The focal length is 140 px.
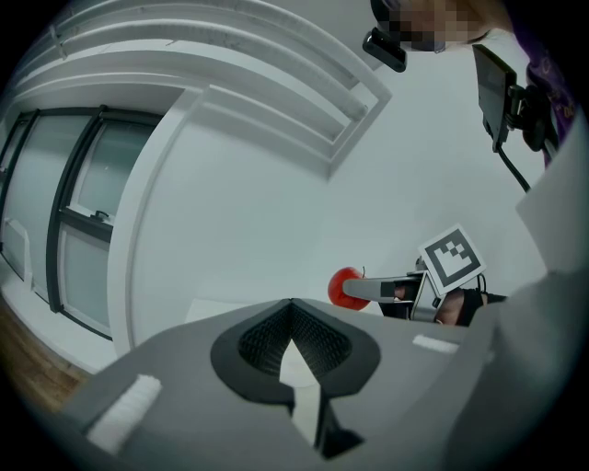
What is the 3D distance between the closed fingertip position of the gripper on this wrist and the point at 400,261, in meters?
0.495

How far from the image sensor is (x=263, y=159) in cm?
69.8

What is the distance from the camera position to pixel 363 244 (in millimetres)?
581

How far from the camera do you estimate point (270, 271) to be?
718mm

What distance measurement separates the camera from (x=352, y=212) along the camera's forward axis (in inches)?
26.79

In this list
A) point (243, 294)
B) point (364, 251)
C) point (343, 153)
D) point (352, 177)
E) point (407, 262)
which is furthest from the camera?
point (343, 153)

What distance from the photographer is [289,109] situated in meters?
0.757

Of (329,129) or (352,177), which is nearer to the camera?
(352,177)

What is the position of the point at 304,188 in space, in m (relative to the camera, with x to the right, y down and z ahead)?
(0.062, -0.281, 0.818)

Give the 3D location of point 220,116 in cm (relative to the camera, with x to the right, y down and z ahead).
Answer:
(-40.4, -64.9, 57.2)

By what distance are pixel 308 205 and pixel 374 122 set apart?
683 mm

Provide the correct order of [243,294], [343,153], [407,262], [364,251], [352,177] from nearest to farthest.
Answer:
[407,262], [364,251], [243,294], [352,177], [343,153]

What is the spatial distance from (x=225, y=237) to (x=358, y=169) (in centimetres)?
79.2

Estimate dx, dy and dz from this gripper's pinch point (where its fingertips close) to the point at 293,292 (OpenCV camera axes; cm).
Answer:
(-1.3, 29.0, 67.4)

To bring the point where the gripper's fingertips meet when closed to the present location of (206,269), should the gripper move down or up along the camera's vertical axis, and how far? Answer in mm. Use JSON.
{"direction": "down", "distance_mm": 112}

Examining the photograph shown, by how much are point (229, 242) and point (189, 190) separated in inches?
12.11

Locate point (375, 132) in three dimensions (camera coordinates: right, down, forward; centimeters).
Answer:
(47.9, -60.0, 63.4)

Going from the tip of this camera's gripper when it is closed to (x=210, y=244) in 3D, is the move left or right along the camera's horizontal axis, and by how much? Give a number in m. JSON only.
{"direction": "left", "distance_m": 0.392}

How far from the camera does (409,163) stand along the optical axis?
0.456 meters

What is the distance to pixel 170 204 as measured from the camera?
0.492m

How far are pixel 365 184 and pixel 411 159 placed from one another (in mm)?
249

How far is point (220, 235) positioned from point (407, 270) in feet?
2.542

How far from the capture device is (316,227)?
0.859 metres

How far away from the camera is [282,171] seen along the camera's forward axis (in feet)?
2.458

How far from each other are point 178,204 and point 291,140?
2.402ft

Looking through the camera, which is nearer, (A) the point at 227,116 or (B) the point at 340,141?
(A) the point at 227,116
